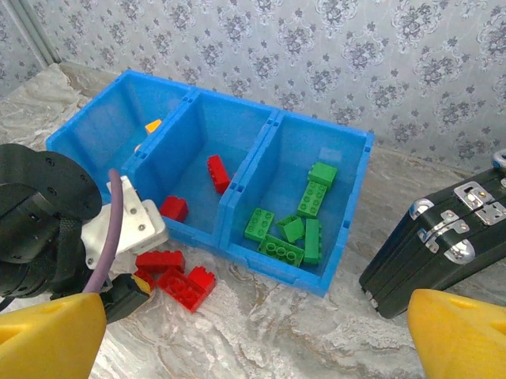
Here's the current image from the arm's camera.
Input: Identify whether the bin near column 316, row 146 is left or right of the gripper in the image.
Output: Right
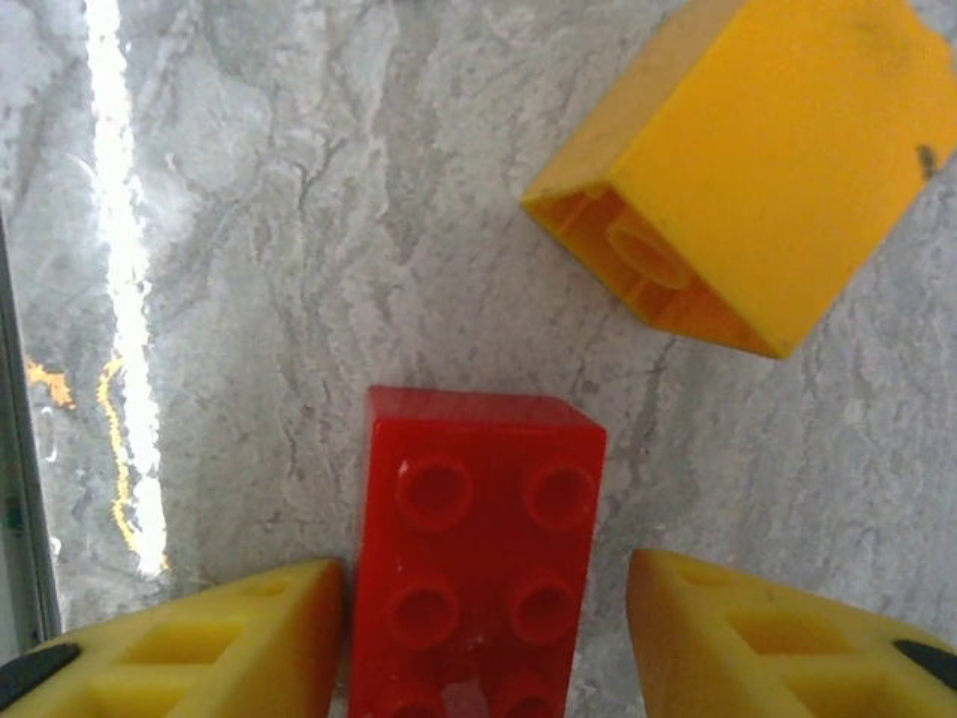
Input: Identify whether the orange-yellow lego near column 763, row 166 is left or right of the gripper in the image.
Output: Right
